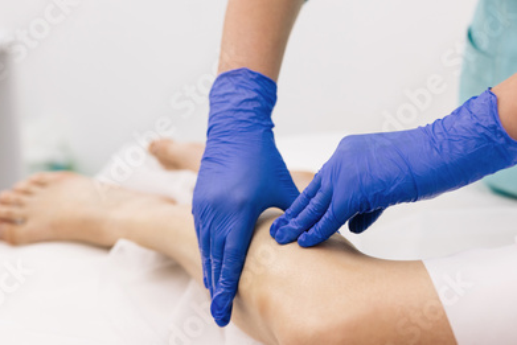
For my lab report, what is the width of the blue nitrile glove located at (236, 180), in cm?

About 9.3 centimetres.

What is the length of the blue nitrile glove located at (236, 180) at its widest or tallest, whichever is longer, in cm?

About 23.7 centimetres.

